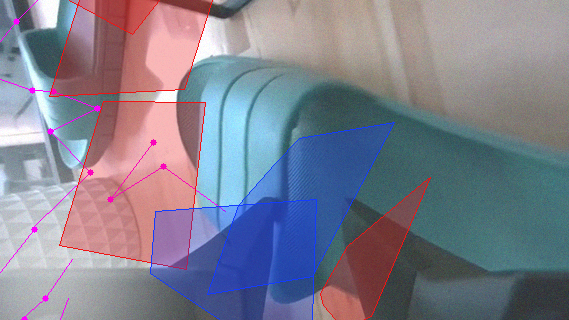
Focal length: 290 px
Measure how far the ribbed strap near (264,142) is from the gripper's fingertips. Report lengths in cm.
3.2
